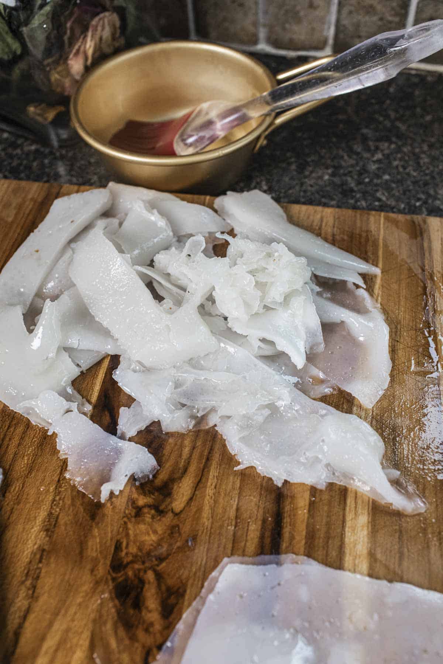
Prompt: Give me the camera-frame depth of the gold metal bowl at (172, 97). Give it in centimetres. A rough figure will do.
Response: 60

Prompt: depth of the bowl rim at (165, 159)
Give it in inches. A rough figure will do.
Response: 20

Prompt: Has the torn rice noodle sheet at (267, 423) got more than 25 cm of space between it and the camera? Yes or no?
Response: yes

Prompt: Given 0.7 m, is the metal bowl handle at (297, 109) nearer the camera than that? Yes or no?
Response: yes

